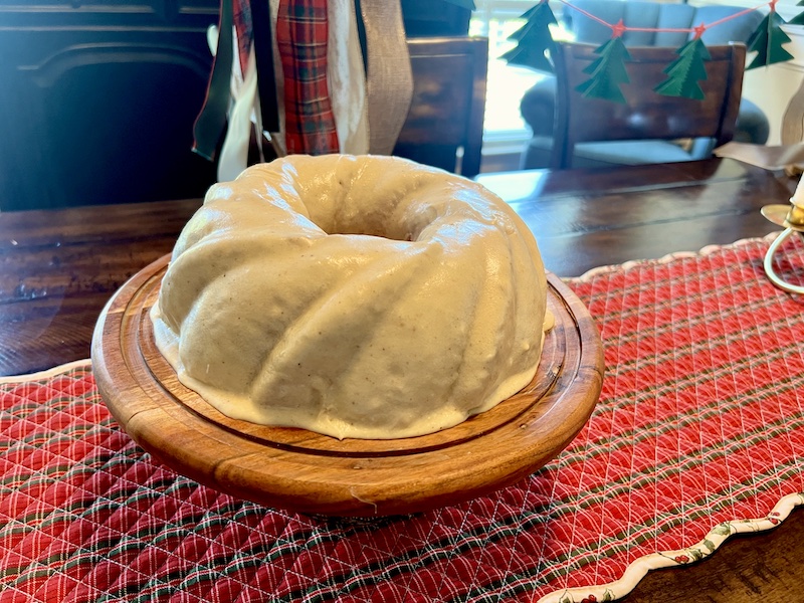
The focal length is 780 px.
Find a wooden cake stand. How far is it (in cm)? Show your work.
Pixel: (330, 457)
Opposite edges: (113, 413), (575, 433)
Apparent size = sqrt((575 - 113)**2 + (433 - 413)**2) = 462 px
Actual size ~ 27.7 cm
Depth = focal length * actual size / apparent size = 780 * 27.7 / 462 = 46.8 cm
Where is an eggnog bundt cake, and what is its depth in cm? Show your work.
Pixel: (353, 296)
Opposite edges: (160, 293), (543, 299)
Apparent size = sqrt((543 - 160)**2 + (299 - 293)**2) = 383 px
Actual size ~ 24.2 cm
Depth = focal length * actual size / apparent size = 780 * 24.2 / 383 = 49.3 cm
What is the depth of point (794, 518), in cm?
55.4
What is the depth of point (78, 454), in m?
0.564
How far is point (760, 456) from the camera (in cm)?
59.7
